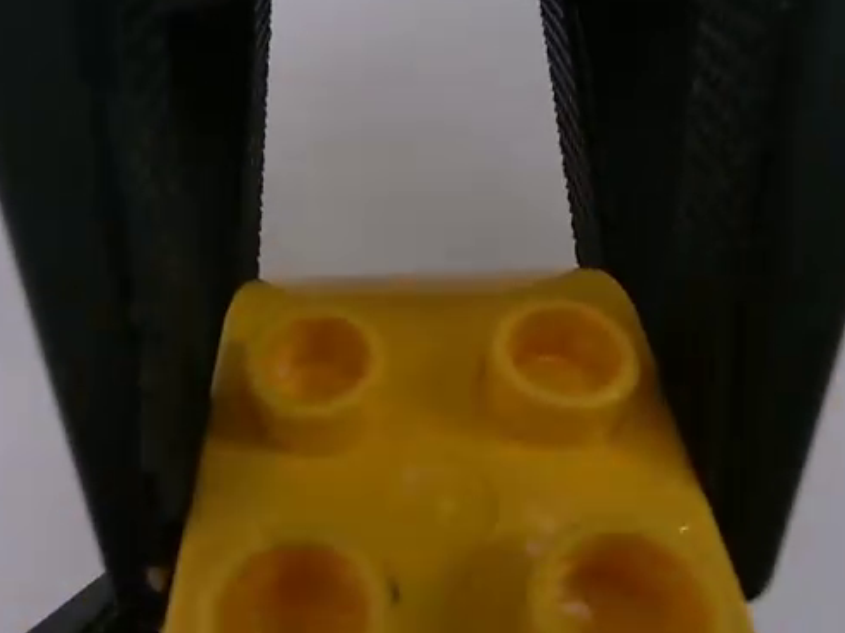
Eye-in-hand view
> Fingertips: closer than 10 centimetres to the studded yellow block at (446, 501)? (Y/N)
Y
